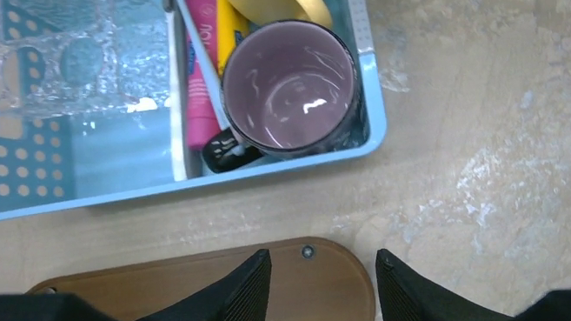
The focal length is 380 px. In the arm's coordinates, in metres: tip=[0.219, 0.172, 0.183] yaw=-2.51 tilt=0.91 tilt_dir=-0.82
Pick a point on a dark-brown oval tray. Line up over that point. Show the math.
Dark-brown oval tray: pixel (310, 302)
Where the gripper would land: (356, 240)
Offset right in the image ≈ -0.034 m
Offset up in the image ≈ -0.045 m
Image right, in the arm's axes = (cos(yaw), sin(yaw)) = (cos(-2.51), sin(-2.51)) = (-0.807, -0.590)
Image up, in the arm's axes = (-sin(yaw), cos(yaw)) = (0.590, -0.807)
Move = offset right * image right + offset up * image up = -0.034 * (-0.807, -0.590) + (-0.045) * (0.590, -0.807) = (0.001, 0.056) m
New position = tip + move = (0.219, 0.172) + (0.001, 0.056) = (0.220, 0.228) m
Distance to move = sqrt(0.001^2 + 0.056^2) = 0.056 m
Lined up already (within 0.02 m)? 0.056 >= 0.02, so no
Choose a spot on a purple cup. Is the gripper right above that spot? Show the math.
Purple cup: pixel (291, 89)
Where the gripper would land: (356, 240)
Offset right in the image ≈ -0.042 m
Offset up in the image ≈ 0.114 m
Image right, in the arm's axes = (cos(yaw), sin(yaw)) = (cos(-2.51), sin(-2.51)) = (-0.807, -0.590)
Image up, in the arm's axes = (-sin(yaw), cos(yaw)) = (0.590, -0.807)
Move = offset right * image right + offset up * image up = -0.042 * (-0.807, -0.590) + 0.114 * (0.590, -0.807) = (0.101, -0.067) m
New position = tip + move = (0.219, 0.172) + (0.101, -0.067) = (0.320, 0.105) m
Distance to move = sqrt(0.101^2 + (-0.067)^2) = 0.121 m
Lined up (within 0.02 m)? 0.121 >= 0.02, so no
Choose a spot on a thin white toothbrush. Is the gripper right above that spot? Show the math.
Thin white toothbrush: pixel (182, 97)
Where the gripper would land: (356, 240)
Offset right in the image ≈ -0.152 m
Offset up in the image ≈ 0.126 m
Image right, in the arm's axes = (cos(yaw), sin(yaw)) = (cos(-2.51), sin(-2.51)) = (-0.807, -0.590)
Image up, in the arm's axes = (-sin(yaw), cos(yaw)) = (0.590, -0.807)
Move = offset right * image right + offset up * image up = -0.152 * (-0.807, -0.590) + 0.126 * (0.590, -0.807) = (0.197, -0.012) m
New position = tip + move = (0.219, 0.172) + (0.197, -0.012) = (0.416, 0.160) m
Distance to move = sqrt(0.197^2 + (-0.012)^2) = 0.197 m
Lined up (within 0.02 m)? 0.197 >= 0.02, so no
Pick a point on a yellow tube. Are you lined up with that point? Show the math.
Yellow tube: pixel (230, 23)
Where the gripper would land: (356, 240)
Offset right in the image ≈ -0.096 m
Offset up in the image ≈ 0.177 m
Image right, in the arm's axes = (cos(yaw), sin(yaw)) = (cos(-2.51), sin(-2.51)) = (-0.807, -0.590)
Image up, in the arm's axes = (-sin(yaw), cos(yaw)) = (0.590, -0.807)
Move = offset right * image right + offset up * image up = -0.096 * (-0.807, -0.590) + 0.177 * (0.590, -0.807) = (0.182, -0.086) m
New position = tip + move = (0.219, 0.172) + (0.182, -0.086) = (0.401, 0.086) m
Distance to move = sqrt(0.182^2 + (-0.086)^2) = 0.201 m
Lined up (within 0.02 m)? 0.201 >= 0.02, so no
